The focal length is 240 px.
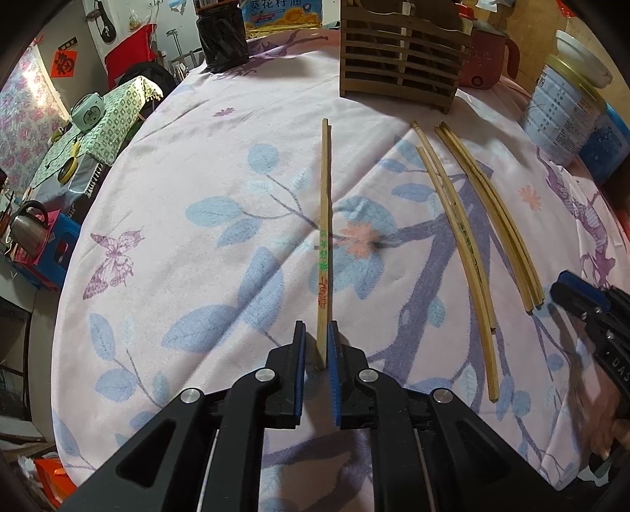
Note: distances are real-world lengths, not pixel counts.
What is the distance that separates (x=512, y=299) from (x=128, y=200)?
0.335 meters

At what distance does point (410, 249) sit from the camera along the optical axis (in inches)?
5.95

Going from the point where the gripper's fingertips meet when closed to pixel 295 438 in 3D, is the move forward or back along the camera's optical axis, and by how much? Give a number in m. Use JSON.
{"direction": "back", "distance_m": 0.026}

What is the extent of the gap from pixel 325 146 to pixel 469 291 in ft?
0.533

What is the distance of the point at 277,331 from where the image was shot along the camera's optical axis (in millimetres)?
130

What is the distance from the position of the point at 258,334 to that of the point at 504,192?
0.814 feet

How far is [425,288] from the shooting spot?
0.140 m

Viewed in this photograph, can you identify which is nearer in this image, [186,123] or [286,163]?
[286,163]

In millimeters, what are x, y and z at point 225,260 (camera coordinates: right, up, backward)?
(-58, 4, -147)

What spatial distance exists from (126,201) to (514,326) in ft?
1.121

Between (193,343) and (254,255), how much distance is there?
0.066 meters

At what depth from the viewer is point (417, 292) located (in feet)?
0.456

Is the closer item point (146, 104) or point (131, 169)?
point (131, 169)

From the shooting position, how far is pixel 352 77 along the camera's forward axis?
21.1cm

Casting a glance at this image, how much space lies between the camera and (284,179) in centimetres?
17.5

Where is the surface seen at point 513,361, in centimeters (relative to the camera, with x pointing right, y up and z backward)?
(13.6, -6.5, -11.6)

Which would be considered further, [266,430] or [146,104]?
[146,104]

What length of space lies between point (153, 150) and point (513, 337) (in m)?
0.372

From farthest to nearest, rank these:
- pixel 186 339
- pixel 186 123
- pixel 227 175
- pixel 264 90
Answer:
pixel 264 90 → pixel 186 123 → pixel 227 175 → pixel 186 339

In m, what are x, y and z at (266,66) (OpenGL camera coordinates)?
(-0.082, 0.332, -0.291)

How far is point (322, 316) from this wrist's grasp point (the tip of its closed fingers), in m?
0.009

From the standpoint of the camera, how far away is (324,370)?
0.121 m

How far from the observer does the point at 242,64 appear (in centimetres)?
30.3

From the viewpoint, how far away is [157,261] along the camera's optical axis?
14.7 cm

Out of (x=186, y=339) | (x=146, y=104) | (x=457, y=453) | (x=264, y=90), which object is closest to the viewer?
(x=457, y=453)

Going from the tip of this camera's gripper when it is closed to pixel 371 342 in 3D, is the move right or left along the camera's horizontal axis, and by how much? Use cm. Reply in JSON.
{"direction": "right", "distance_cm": 3.0}

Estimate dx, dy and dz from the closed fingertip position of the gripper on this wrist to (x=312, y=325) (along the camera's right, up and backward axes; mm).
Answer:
(-2, 3, -1)
